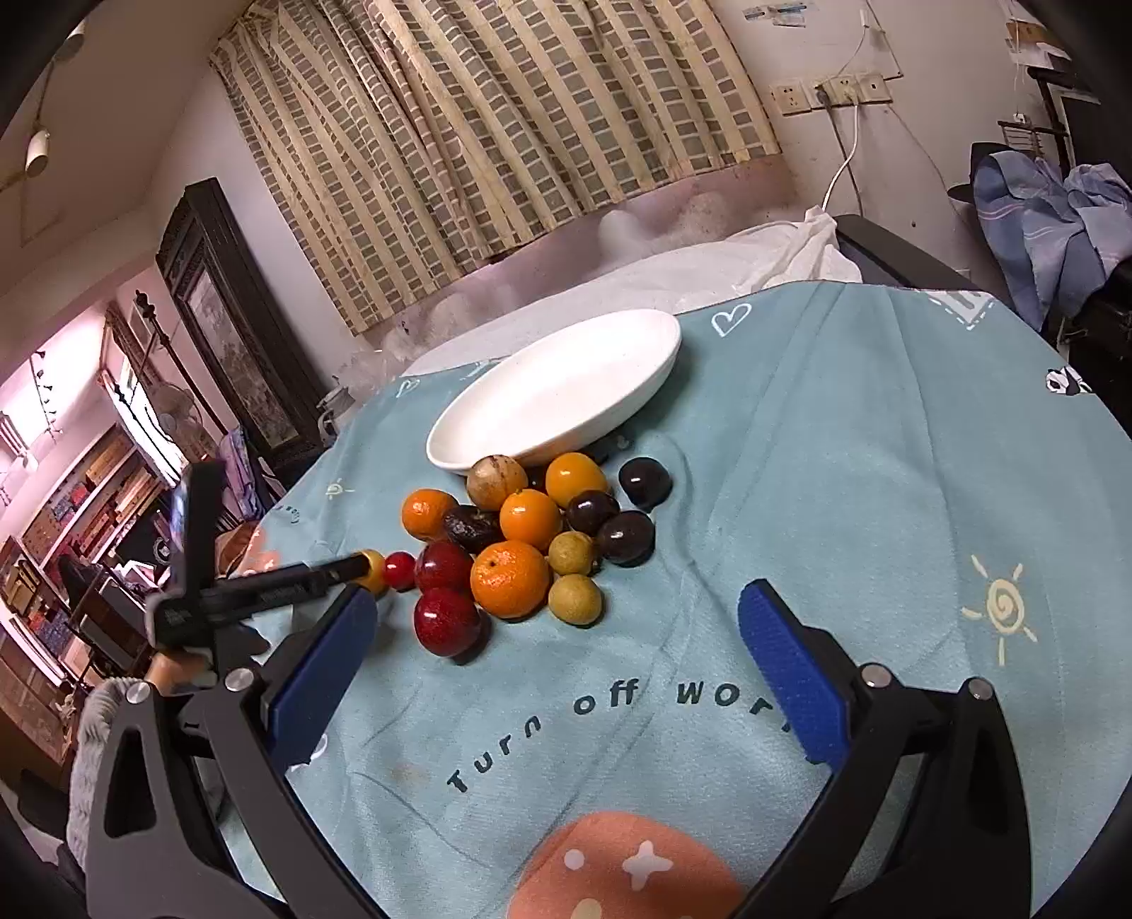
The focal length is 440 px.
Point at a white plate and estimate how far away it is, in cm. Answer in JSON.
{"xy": [559, 394], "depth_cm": 42.6}
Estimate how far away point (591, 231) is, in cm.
108.5
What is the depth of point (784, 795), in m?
0.096
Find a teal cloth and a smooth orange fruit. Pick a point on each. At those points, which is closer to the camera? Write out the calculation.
Teal cloth: at (878, 451), depth: about 17.5 cm
Smooth orange fruit: at (572, 473), depth: about 26.9 cm
Compare the depths: 17.5 < 26.9
Closer: teal cloth
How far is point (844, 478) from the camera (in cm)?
17.7
